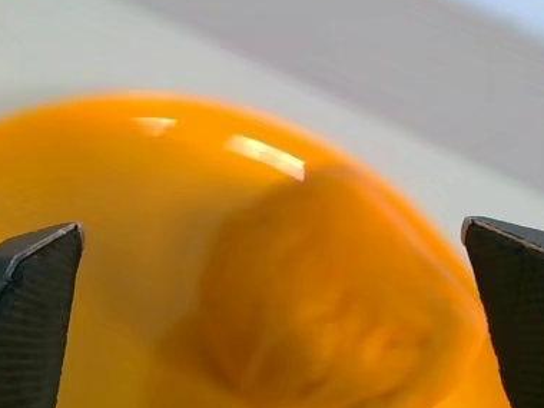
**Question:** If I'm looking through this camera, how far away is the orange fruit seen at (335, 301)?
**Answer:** 14.4 centimeters

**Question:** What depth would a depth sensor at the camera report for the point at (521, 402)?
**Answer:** 8.9 centimeters

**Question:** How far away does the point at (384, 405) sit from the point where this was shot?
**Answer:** 14.1 centimeters

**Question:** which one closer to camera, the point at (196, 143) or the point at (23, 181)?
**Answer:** the point at (23, 181)

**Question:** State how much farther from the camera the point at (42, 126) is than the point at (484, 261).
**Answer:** 9.0 centimeters

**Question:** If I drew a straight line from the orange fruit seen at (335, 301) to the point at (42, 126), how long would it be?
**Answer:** 11.8 centimeters

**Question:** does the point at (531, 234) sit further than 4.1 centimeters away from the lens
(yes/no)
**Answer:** yes

